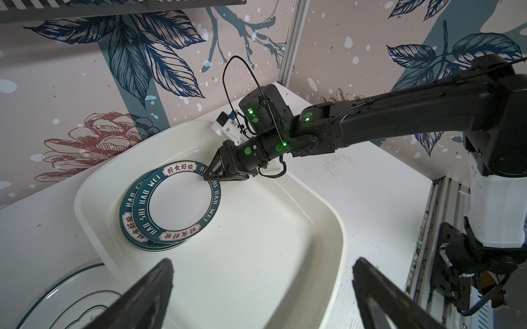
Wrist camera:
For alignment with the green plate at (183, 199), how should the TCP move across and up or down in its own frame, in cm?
Left by 17.9 centimetres; down by 18.0 centimetres.
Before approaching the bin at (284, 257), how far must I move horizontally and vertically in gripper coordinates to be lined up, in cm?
Right by 5.2 centimetres; down by 26.5 centimetres.
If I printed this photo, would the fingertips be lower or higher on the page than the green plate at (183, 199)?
Lower.
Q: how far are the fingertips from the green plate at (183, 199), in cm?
38.3 centimetres.
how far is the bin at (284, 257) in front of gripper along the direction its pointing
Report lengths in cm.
20.8 centimetres.
